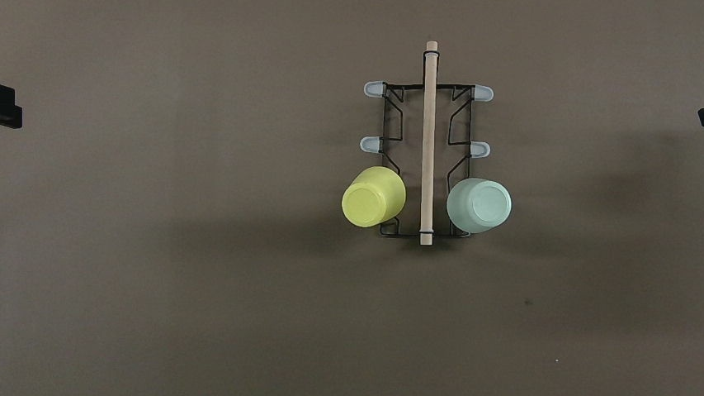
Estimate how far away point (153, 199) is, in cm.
84.7
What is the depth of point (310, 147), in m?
0.859
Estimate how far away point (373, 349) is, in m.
0.828
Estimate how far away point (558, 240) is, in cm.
84.4
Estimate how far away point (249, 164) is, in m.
0.854
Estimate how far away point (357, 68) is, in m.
0.878
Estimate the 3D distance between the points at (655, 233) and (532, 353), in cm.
25.5
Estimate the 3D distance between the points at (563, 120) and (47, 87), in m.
0.799
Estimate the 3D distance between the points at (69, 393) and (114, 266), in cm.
18.6
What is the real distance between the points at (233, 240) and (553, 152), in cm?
49.8
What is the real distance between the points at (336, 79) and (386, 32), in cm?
10.7
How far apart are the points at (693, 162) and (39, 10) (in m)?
1.036
